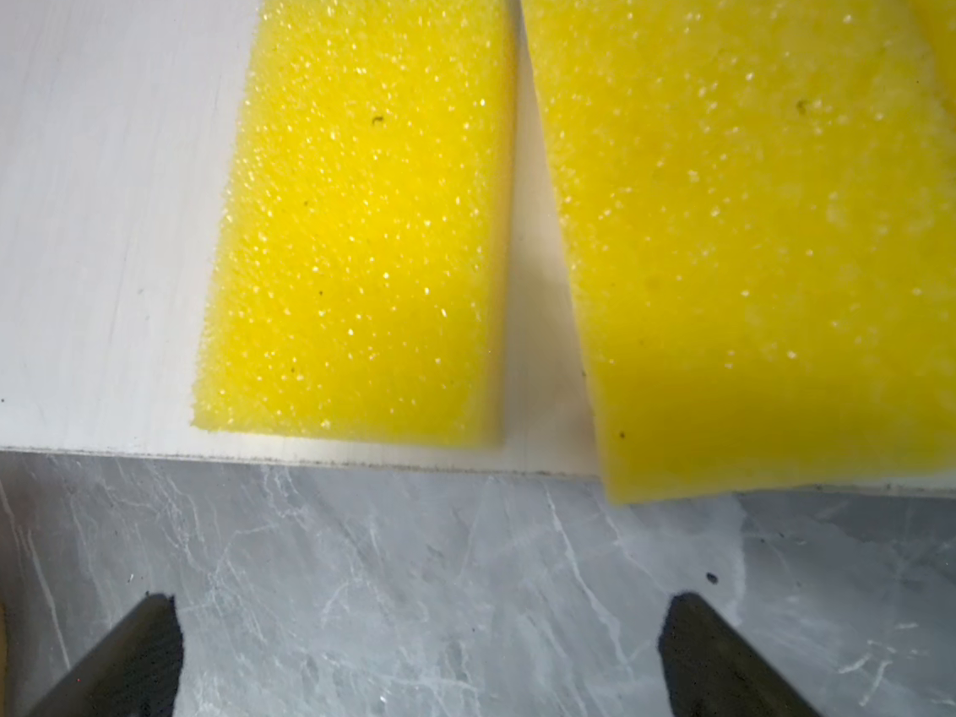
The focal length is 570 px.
Operator: Camera's-eye view: which sideways move, right or left, would risk hitting the bright yellow sponge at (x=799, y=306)?
Options: right | left
Robot: right
Operator: If I draw an arrow from the bright yellow sponge to the gripper, does it point right or left?
Options: left | right
Robot: left
Operator: To find the smooth white shelf board at (x=0, y=281) in a copy of this photo rotated 180 degrees, should you look on the left or right?
Options: right | left
Robot: right
